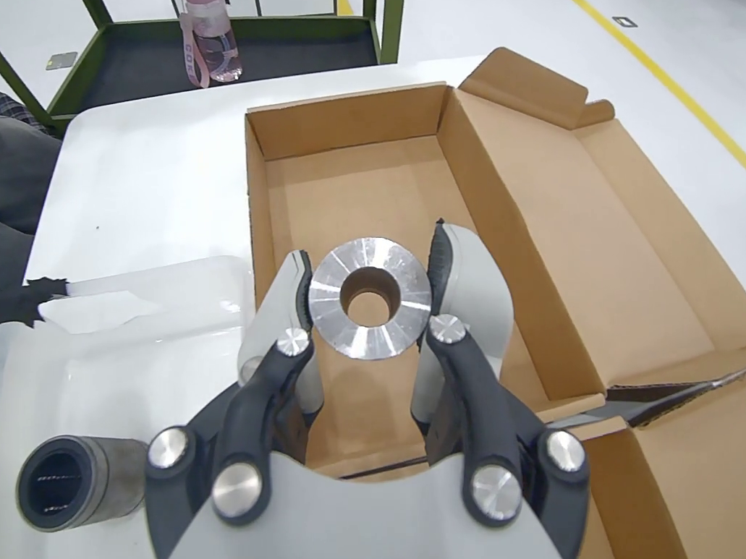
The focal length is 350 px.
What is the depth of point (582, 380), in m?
0.23
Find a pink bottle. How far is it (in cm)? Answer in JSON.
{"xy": [209, 40], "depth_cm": 68.1}
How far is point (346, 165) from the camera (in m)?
0.39
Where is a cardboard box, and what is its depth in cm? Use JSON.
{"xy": [723, 525], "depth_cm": 18.7}
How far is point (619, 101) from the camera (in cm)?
142.8
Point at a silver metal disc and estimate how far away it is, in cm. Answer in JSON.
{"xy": [363, 265], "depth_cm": 11.2}
